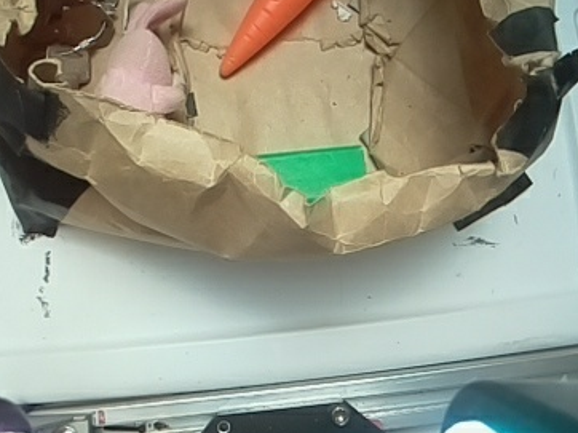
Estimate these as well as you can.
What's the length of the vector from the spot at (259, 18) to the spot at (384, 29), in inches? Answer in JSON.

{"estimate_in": 2.7}

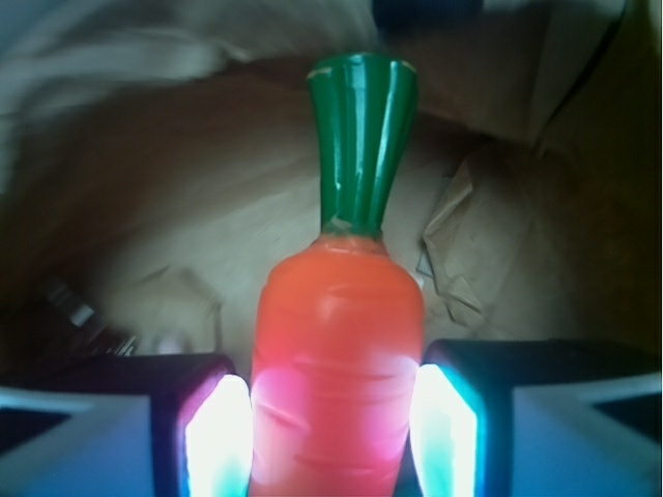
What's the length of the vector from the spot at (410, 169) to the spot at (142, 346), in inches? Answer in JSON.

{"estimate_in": 5.5}

